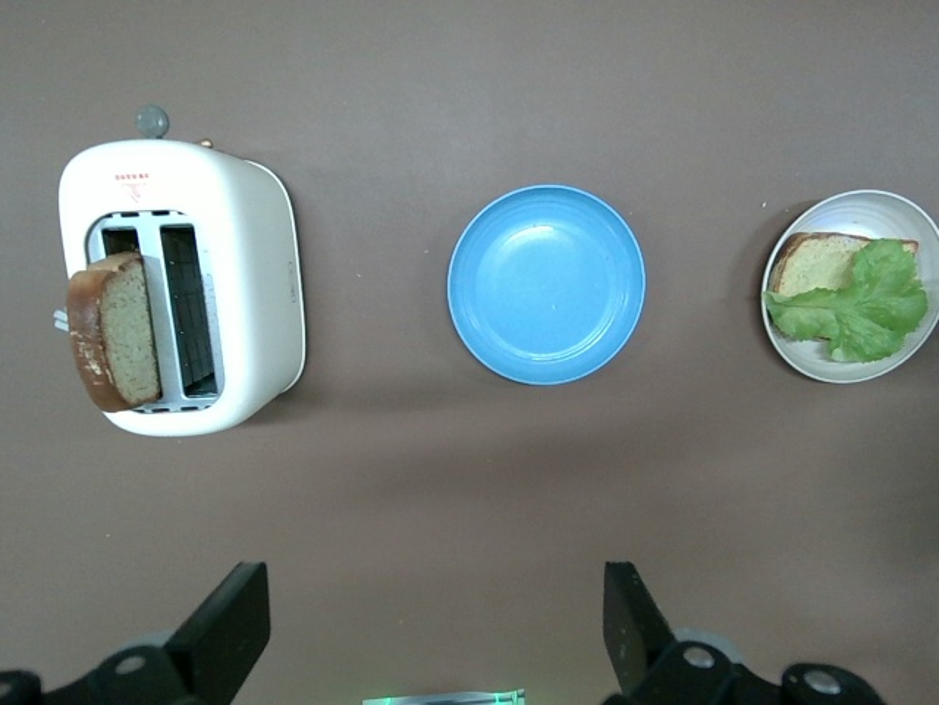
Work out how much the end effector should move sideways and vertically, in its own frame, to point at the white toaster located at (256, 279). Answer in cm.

The gripper should go 16.1 cm left and 9.9 cm up.

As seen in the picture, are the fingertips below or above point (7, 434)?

The fingertips appear below point (7, 434) in the picture.

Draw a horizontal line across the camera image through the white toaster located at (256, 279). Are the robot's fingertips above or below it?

The robot's fingertips appear below the white toaster located at (256, 279) in the camera image.

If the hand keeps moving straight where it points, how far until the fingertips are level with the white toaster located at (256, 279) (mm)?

Still 288 mm.

